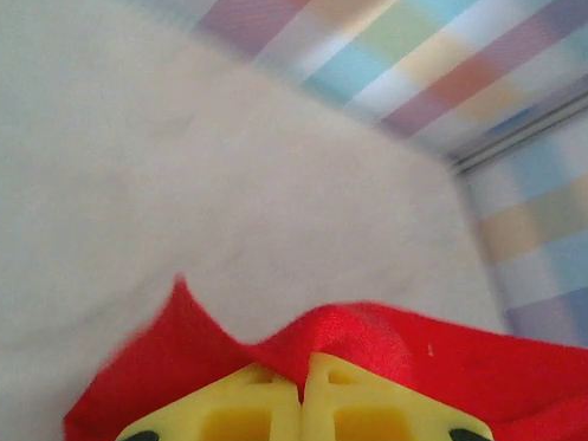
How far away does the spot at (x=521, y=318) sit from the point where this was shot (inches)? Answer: The spot at (x=521, y=318) sits about 31.7 in away.
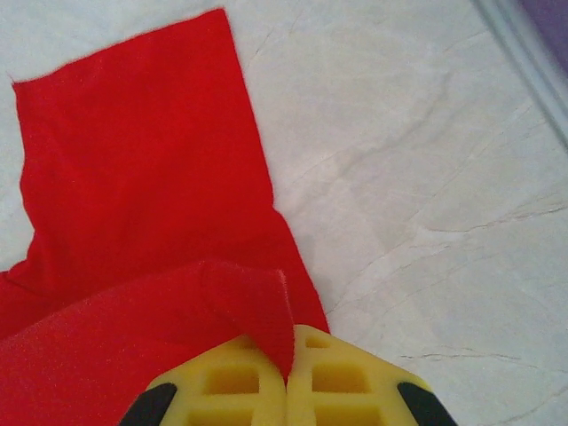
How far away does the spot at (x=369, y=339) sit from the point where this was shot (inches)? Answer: The spot at (x=369, y=339) sits about 9.1 in away.
